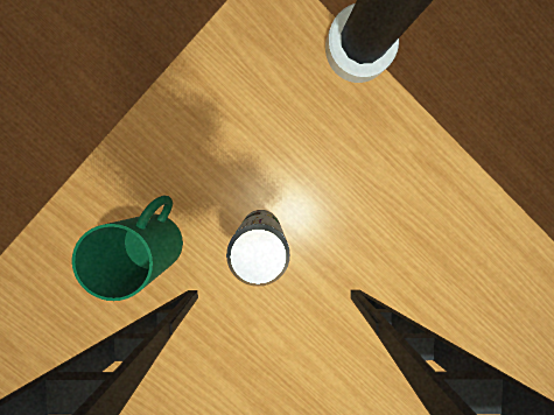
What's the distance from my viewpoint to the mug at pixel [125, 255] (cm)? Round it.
around 31 cm

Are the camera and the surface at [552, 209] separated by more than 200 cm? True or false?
false

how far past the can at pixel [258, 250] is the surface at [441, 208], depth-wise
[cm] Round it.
around 14 cm

